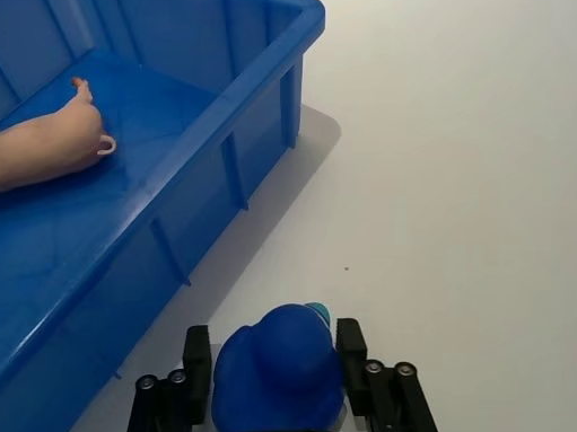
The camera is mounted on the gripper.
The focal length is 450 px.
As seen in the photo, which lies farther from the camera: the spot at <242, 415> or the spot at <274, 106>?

The spot at <274, 106>

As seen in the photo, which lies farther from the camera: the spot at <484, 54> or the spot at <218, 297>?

The spot at <484, 54>

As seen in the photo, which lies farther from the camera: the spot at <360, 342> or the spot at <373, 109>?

The spot at <373, 109>

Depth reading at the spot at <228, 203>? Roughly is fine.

~20 centimeters

